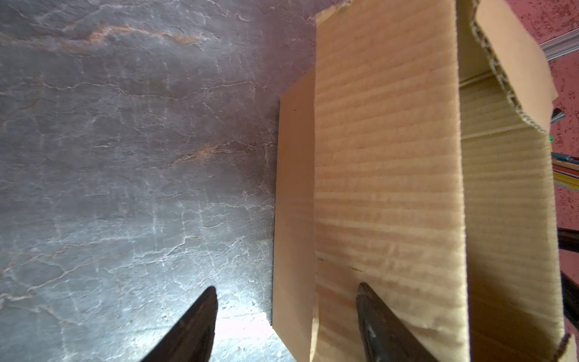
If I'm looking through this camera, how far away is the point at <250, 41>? 21.9 cm.
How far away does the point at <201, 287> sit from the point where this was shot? 18.2 cm.
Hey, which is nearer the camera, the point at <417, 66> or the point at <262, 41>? The point at <417, 66>.
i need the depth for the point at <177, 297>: 17.4 cm.
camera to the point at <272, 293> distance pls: 21.0 cm.
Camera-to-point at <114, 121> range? 16.2 cm.
